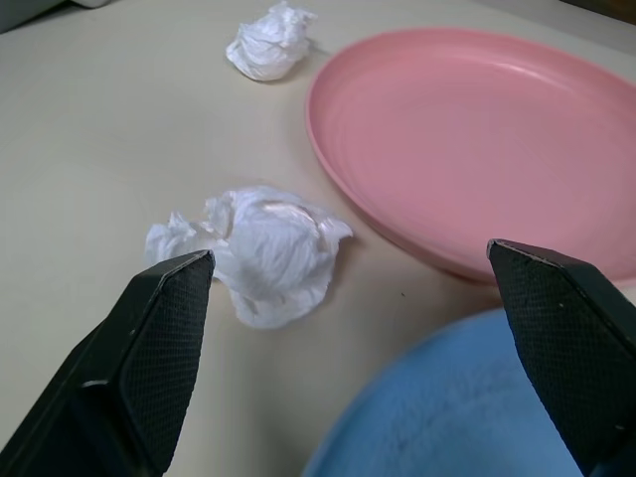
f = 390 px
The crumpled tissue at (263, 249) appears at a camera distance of 136 mm.
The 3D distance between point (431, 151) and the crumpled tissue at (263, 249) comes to 130 mm.
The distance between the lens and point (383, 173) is 204 mm.
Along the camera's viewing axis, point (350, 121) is 225 mm out.
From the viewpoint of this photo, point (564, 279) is 72 mm away.
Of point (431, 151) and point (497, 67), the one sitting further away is point (497, 67).
